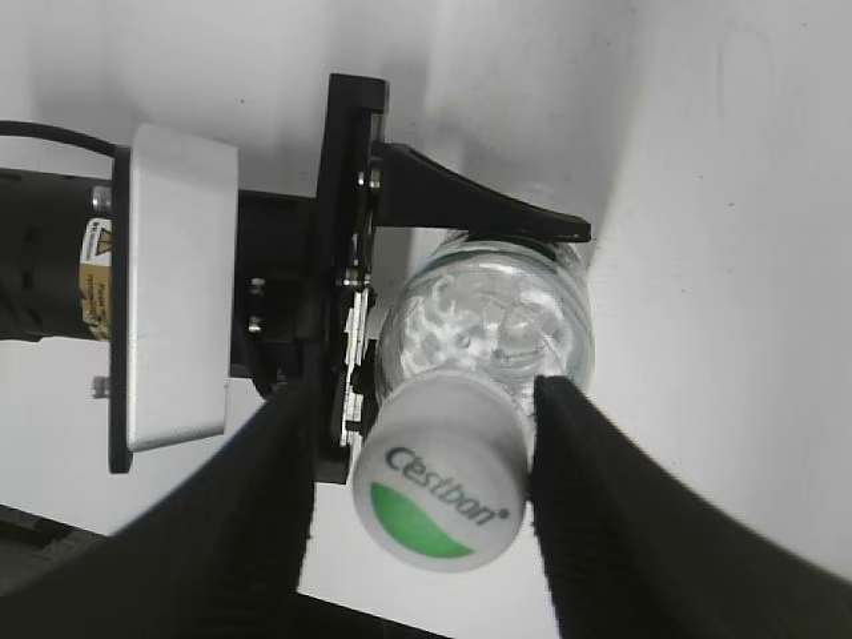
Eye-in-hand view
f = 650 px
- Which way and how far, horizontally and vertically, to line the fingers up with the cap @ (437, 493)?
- 2 mm right; 2 mm down.
